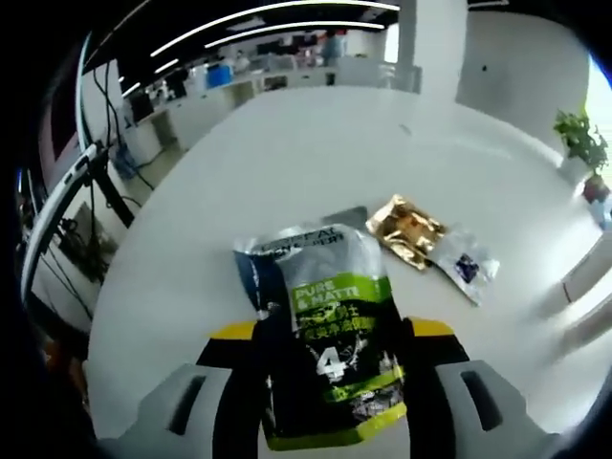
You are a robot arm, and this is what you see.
Question: How far from the camera would you say the point at (429, 226) is? I need it in millimetres. Answer in a sentence.
Answer: From the look of it, the point at (429, 226) is 174 millimetres from the camera.

Question: How far off is the counter at (287, 163) from whoever took this picture? I need it in millimetres. Answer in a sentence.
Answer: Relative to the camera, the counter at (287, 163) sits at a depth of 254 millimetres.

Question: how far away is the gold sachet at (406, 229) from the camera in this shot
I need it in millimetres. Answer in a sentence.
Answer: The gold sachet at (406, 229) is at a depth of 172 millimetres.

